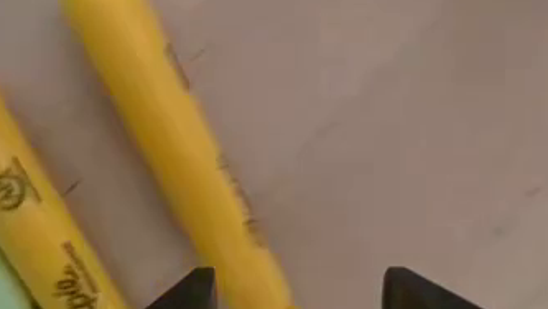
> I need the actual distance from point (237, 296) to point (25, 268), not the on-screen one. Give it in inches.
about 2.1 inches
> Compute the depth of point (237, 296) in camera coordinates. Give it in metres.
about 0.136 metres
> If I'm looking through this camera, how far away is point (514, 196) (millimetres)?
about 178 millimetres
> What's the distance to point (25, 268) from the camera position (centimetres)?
about 11.6 centimetres
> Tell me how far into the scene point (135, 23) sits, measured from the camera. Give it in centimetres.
about 12.1 centimetres
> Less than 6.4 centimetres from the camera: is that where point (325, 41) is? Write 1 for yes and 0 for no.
0
